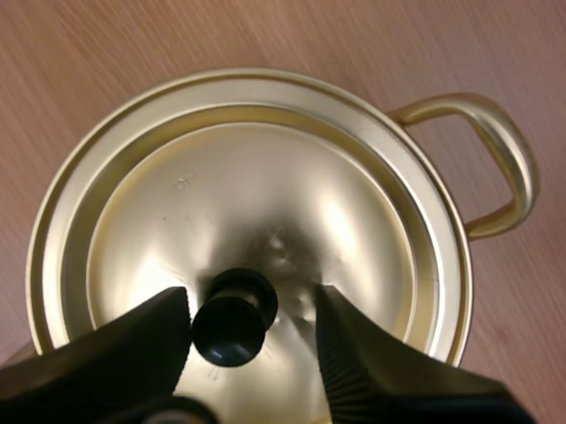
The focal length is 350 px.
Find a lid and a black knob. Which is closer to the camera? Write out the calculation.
Lid: pixel (263, 171), depth ≈ 12.9 cm
Black knob: pixel (233, 321), depth ≈ 9.8 cm
Depths: 9.8 < 12.9
Closer to the camera: black knob
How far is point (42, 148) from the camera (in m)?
0.20
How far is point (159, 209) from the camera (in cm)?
13.1
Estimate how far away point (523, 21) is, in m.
0.18
